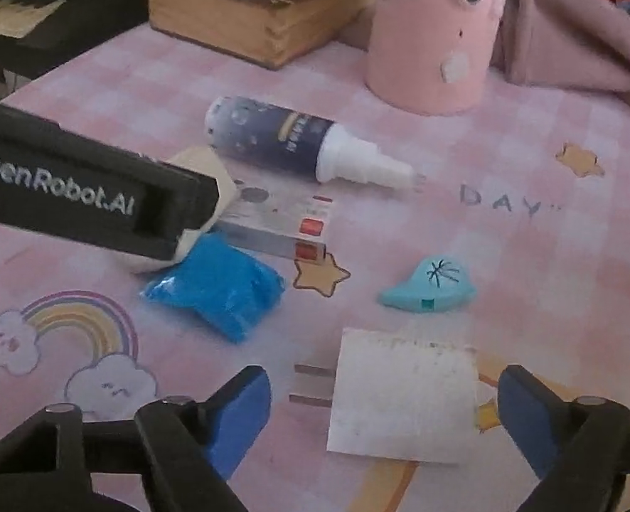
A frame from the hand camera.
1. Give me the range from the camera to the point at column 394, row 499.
6.7 inches
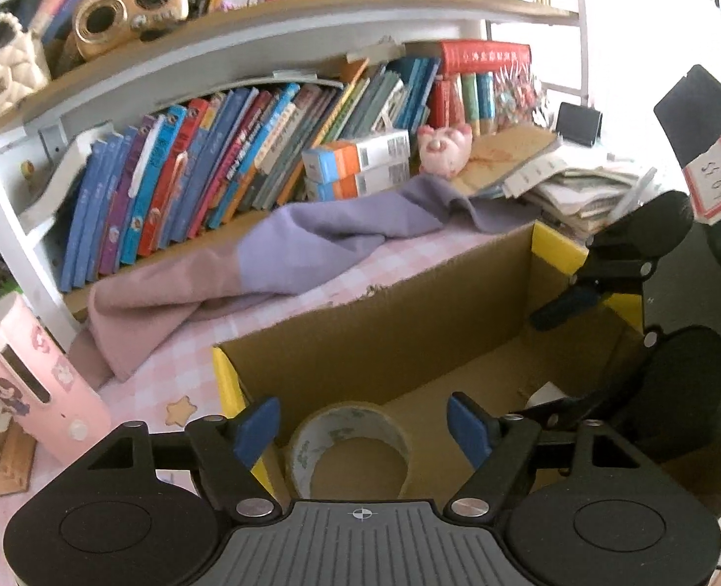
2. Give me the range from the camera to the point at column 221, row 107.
16.4 inches
